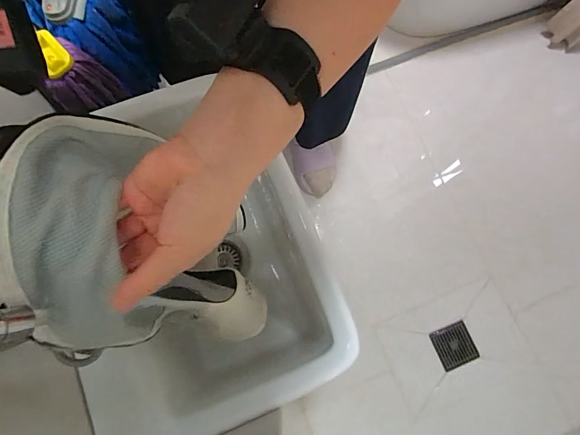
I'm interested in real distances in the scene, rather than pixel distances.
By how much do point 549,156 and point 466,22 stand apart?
1.574ft

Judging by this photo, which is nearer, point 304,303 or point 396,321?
point 304,303

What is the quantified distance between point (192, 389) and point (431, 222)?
2.456 ft

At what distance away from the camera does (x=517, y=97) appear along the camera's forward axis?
1143mm

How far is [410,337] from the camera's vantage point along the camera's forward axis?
0.884 metres

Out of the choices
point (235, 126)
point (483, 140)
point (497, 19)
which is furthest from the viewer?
point (483, 140)

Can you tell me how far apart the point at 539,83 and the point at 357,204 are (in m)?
0.702

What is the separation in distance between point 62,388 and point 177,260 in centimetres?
29.2

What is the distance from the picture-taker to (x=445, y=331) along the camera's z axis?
0.898 meters

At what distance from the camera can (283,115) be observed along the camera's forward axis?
0.238m

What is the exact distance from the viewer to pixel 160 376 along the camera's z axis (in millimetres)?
449

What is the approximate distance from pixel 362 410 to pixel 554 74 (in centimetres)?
109.5

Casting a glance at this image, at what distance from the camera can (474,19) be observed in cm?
104.5

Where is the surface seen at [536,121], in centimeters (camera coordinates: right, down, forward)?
(76.8, -29.8, 113.7)

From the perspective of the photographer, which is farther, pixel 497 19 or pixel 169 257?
pixel 497 19

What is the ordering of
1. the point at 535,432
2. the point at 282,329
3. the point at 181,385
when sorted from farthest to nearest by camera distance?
the point at 535,432 > the point at 282,329 > the point at 181,385

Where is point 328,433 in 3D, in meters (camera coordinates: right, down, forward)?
(0.088, 0.493, 0.836)

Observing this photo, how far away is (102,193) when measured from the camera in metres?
0.246

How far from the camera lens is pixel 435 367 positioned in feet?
2.848

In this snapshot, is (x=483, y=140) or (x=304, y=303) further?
(x=483, y=140)

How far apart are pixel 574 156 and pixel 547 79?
24.5 cm

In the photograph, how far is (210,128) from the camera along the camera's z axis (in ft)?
0.746

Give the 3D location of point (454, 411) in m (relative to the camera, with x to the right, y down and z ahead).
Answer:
(0.376, 0.443, 0.834)
